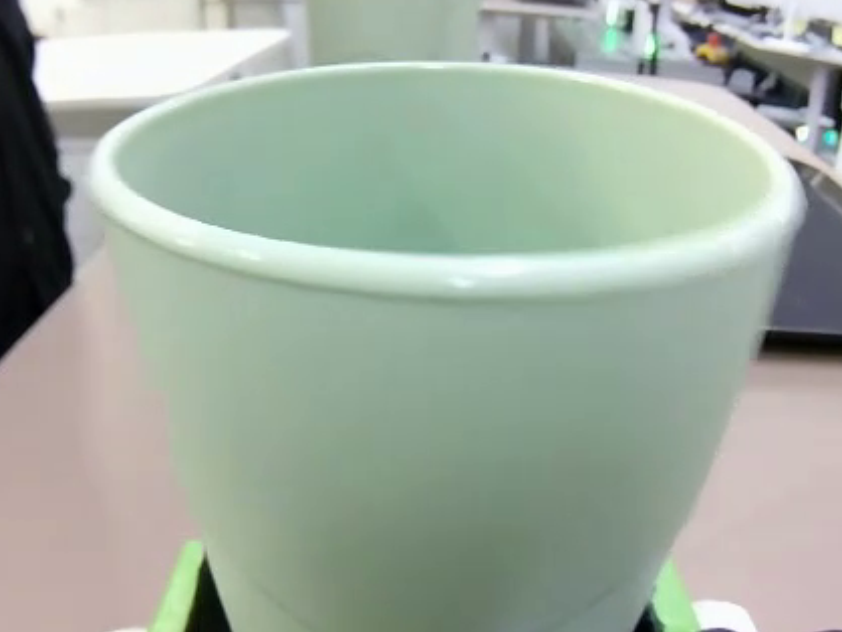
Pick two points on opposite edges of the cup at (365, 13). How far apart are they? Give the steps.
Actual span ≈ 7.8 cm
Opposite edges: (306, 16), (443, 10)
Span in the image = √((443 - 306)² + (16 - 10)²) = 137 px
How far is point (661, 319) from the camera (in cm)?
6.0
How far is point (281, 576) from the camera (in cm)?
7.8
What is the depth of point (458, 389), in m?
0.060
